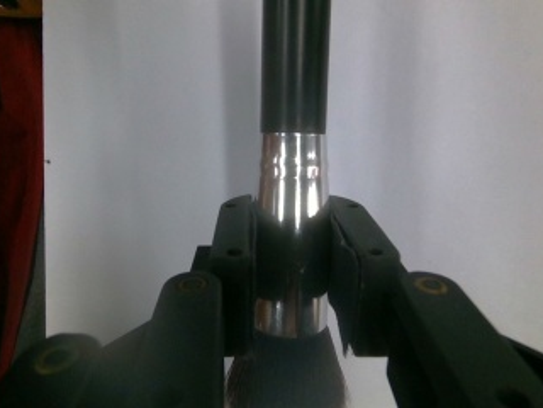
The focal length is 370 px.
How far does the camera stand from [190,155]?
6.70 inches

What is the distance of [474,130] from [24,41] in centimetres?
27.9

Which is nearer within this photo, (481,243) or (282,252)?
(282,252)

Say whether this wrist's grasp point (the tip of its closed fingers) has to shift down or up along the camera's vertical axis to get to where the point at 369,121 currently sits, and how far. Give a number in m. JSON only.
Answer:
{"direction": "up", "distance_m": 0.044}

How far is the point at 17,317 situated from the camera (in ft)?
0.771

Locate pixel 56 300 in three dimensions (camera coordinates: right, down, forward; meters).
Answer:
(-0.103, 0.046, 0.172)

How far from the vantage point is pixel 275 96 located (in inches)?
3.06

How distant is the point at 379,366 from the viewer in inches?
6.73

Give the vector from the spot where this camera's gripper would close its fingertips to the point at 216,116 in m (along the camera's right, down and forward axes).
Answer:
(-0.030, -0.047, 0.057)

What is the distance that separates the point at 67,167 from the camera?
171 millimetres

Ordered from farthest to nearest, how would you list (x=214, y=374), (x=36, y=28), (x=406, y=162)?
1. (x=36, y=28)
2. (x=406, y=162)
3. (x=214, y=374)

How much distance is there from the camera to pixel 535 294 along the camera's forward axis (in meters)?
0.169

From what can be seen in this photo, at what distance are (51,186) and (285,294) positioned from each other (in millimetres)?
140

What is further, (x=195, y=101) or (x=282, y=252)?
(x=195, y=101)

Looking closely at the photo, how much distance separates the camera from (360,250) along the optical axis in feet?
0.248

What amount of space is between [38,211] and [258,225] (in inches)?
8.29

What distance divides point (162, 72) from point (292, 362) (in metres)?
0.142

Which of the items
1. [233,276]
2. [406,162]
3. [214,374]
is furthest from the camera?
[406,162]

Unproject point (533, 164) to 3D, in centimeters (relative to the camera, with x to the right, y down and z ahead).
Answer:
(11.7, -1.8, 16.8)

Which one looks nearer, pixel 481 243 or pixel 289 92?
pixel 289 92

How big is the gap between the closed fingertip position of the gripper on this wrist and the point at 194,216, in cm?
7.1

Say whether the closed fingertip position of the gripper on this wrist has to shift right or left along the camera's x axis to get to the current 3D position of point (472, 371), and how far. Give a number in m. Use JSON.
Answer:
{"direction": "right", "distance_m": 0.023}

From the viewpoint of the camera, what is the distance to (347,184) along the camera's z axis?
170 millimetres

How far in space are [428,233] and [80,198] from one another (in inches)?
6.39

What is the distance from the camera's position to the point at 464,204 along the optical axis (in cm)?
16.9

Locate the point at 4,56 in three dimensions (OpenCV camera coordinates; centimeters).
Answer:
(-17.7, -9.7, 23.4)

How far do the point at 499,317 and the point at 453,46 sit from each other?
12.3 centimetres
